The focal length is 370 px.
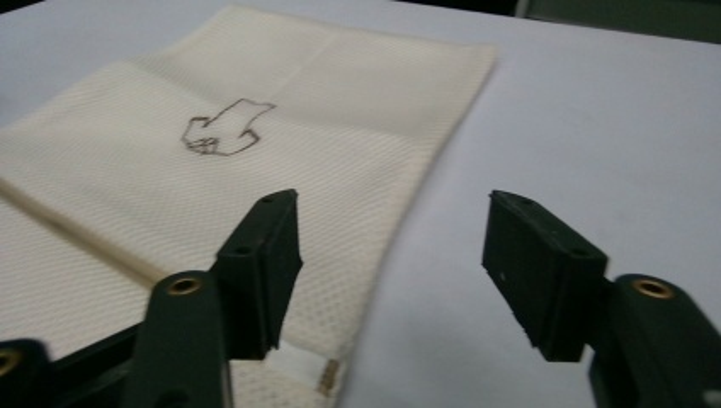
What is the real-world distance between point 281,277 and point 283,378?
7.9cm

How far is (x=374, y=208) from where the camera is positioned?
0.682 feet

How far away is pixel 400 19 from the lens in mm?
386

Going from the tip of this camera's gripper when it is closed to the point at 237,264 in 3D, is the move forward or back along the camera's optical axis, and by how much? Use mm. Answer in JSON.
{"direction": "back", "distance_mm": 40}

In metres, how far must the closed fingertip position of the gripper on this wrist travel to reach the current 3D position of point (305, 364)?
0.08

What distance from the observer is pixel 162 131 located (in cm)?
26.1

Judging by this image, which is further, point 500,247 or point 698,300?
point 698,300

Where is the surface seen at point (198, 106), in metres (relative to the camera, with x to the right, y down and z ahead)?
(-0.124, -0.074, 0.282)

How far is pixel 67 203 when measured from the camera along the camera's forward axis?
214mm

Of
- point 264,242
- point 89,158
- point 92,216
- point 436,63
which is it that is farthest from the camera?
point 436,63

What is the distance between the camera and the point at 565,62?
12.39 inches

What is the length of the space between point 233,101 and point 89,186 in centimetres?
11.5

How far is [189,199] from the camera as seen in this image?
0.707 ft

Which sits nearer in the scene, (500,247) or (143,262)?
(500,247)

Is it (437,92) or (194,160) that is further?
(437,92)

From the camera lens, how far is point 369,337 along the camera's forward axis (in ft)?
0.52

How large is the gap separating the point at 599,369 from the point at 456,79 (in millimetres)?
264

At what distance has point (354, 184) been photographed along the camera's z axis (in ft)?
0.72

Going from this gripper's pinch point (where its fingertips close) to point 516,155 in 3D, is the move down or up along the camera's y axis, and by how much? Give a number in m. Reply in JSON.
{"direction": "up", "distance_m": 0.037}

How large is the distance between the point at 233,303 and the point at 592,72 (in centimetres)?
33.9

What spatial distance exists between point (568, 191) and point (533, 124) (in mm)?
65

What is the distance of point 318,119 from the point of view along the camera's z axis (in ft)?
0.87

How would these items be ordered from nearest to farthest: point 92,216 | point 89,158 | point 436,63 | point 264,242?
point 264,242, point 92,216, point 89,158, point 436,63

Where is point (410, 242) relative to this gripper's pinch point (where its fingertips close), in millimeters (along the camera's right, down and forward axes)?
(17, 13, 79)

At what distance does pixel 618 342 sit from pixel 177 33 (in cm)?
44.7

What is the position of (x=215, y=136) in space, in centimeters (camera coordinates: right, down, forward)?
(-10.0, -4.6, 25.5)

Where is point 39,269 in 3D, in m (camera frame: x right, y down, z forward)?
(-0.163, 0.034, 0.187)
